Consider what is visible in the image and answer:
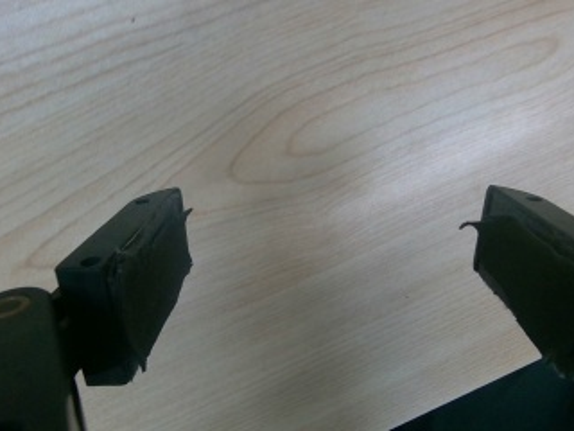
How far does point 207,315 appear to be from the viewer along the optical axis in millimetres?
146

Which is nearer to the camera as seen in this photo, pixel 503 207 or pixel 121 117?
pixel 503 207

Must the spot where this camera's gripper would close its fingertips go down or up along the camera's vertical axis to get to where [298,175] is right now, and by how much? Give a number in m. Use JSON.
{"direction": "up", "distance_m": 0.021}

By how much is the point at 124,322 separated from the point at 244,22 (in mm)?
98

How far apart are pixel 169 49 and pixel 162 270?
7.4 cm

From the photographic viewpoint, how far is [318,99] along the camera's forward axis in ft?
0.43

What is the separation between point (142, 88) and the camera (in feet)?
0.41

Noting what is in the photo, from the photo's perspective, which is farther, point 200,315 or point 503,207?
point 200,315

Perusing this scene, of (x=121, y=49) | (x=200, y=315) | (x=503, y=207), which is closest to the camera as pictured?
(x=503, y=207)

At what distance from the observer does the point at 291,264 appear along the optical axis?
0.14 meters

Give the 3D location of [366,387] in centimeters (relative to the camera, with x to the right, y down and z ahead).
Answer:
(3.4, 7.2, 16.1)

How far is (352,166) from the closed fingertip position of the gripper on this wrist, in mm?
37

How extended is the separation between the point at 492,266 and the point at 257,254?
78 millimetres

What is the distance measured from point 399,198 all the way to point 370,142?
0.02 m

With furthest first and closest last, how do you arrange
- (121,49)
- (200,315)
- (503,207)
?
(200,315) > (121,49) > (503,207)

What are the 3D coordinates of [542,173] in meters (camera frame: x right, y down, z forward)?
(0.099, -0.016, 0.146)

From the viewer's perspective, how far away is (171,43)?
0.12 meters

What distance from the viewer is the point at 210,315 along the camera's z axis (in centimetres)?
14.6

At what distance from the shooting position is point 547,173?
146 millimetres

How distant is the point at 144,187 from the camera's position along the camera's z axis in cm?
13.3

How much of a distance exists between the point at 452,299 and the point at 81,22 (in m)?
0.16

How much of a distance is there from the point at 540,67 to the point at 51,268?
0.19m

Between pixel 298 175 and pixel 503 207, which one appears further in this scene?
pixel 298 175

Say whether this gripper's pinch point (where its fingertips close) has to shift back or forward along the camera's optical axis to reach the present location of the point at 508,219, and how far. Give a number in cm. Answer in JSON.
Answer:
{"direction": "back", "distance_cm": 2.2}

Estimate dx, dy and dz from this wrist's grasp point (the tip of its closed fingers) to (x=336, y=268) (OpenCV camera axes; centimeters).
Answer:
(0.3, 1.4, 3.5)

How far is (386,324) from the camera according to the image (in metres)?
0.15

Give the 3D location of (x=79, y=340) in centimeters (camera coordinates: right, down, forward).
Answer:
(-3.8, 2.3, 7.2)
